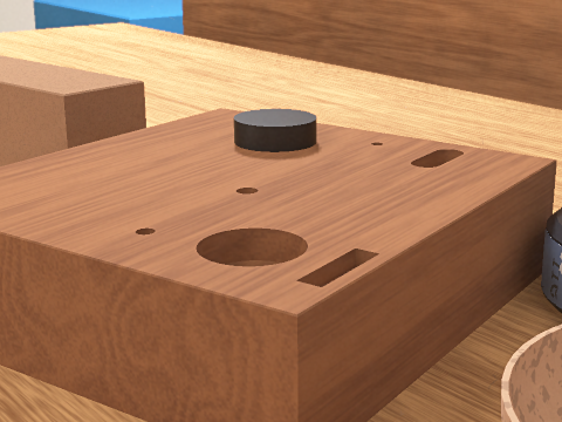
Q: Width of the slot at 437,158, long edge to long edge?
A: 13 millimeters
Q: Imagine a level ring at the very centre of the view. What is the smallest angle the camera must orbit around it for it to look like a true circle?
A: 72 degrees
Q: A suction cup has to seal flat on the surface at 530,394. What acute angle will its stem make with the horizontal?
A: 21 degrees
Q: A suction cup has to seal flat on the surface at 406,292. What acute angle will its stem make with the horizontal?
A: 0 degrees
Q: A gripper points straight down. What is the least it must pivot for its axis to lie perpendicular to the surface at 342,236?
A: 0 degrees
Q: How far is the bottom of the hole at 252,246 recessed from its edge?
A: 12 millimeters
